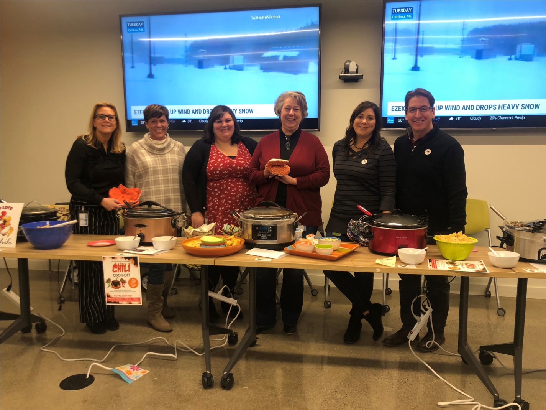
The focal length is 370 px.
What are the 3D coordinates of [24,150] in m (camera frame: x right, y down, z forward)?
(-2.83, -0.62, 4.23)

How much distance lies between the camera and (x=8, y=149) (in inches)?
168

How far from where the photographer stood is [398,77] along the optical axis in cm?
340

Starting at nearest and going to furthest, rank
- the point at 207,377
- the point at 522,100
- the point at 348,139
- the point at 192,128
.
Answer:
the point at 207,377 < the point at 348,139 < the point at 522,100 < the point at 192,128

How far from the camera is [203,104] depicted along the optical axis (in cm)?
378

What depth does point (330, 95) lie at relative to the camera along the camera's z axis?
3.65 m

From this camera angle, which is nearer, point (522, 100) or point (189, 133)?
point (522, 100)

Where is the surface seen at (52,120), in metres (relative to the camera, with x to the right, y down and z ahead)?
(-2.45, -0.94, 4.15)

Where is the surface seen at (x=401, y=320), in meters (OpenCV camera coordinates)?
(0.92, 0.82, 2.66)

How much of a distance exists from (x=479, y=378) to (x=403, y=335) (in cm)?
54

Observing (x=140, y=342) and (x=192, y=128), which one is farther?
(x=192, y=128)

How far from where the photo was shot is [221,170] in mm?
2691

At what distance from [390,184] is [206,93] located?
222cm

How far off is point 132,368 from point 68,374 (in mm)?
360

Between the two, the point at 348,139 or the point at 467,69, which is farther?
the point at 467,69

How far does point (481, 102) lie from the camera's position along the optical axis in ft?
10.8

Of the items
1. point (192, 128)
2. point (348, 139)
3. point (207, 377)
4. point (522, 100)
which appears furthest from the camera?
point (192, 128)

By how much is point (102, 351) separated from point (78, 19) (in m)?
3.43

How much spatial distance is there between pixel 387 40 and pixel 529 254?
2.33 metres

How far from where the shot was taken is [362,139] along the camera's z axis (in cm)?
248

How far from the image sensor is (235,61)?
3.67 meters

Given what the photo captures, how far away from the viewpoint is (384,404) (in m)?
1.91

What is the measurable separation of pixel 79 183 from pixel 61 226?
0.53 m
